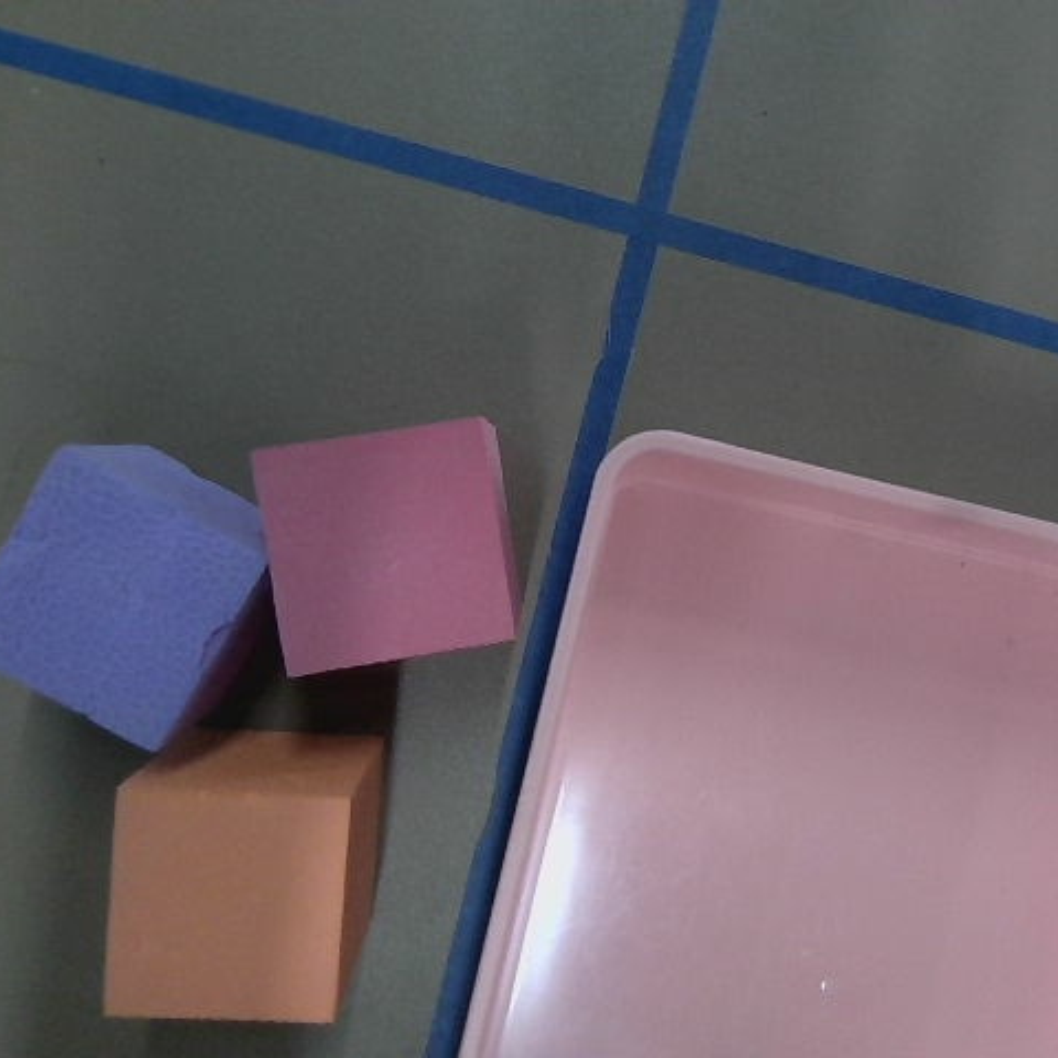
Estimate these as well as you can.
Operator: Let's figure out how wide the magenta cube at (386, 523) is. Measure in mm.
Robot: about 59 millimeters
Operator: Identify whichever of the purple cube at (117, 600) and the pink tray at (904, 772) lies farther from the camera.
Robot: the pink tray
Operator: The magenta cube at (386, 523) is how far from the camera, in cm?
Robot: about 25.4 centimeters
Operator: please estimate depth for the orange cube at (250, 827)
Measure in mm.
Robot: about 260 millimeters
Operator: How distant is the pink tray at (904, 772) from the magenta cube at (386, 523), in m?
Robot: about 0.191 meters
